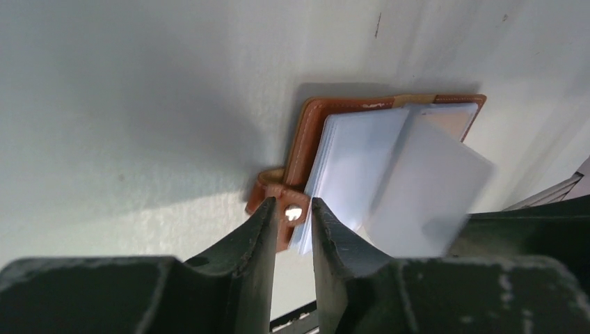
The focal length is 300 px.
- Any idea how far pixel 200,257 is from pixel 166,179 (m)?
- Approx. 0.061 m
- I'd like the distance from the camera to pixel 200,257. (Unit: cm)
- Approx. 7.7 cm
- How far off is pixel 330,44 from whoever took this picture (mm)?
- Approx. 130 mm
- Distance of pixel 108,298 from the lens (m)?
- Approx. 0.031 m
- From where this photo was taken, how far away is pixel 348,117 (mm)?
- Approx. 145 mm
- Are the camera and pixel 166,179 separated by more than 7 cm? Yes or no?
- Yes
